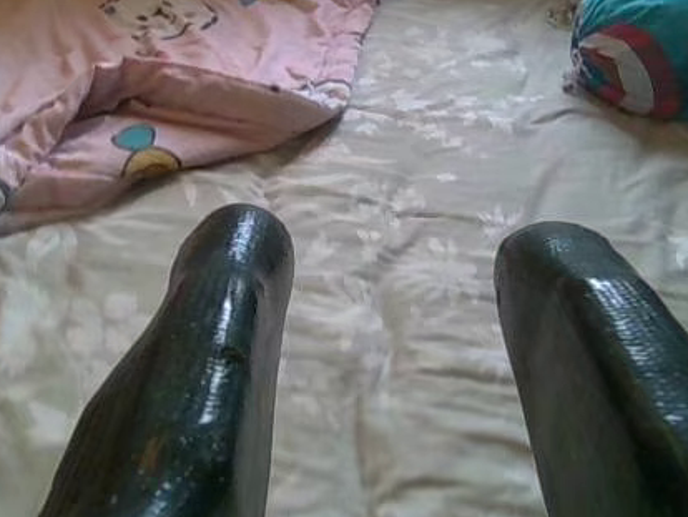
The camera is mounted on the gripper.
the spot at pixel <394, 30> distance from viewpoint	1052 millimeters
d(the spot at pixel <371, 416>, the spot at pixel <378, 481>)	51 millimeters
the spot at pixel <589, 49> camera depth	864 millimeters
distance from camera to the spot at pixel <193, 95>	719 millimeters
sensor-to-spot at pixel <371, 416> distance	488 millimeters
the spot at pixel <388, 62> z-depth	958 millimeters
